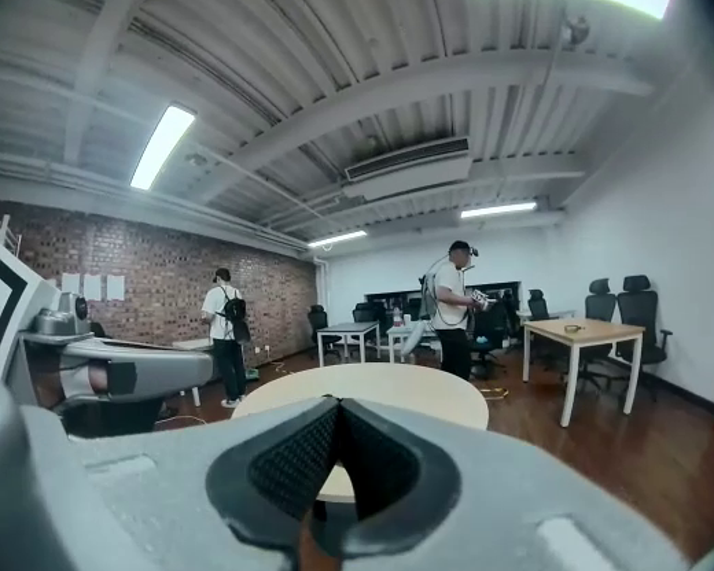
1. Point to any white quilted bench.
Not in view.
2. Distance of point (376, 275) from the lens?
Approximately 5.18 meters.
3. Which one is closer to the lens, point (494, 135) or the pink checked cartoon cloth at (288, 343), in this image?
Not in the image.
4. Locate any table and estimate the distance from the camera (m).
(372, 393), 0.86 meters
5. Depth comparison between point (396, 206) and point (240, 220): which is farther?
Point (396, 206).
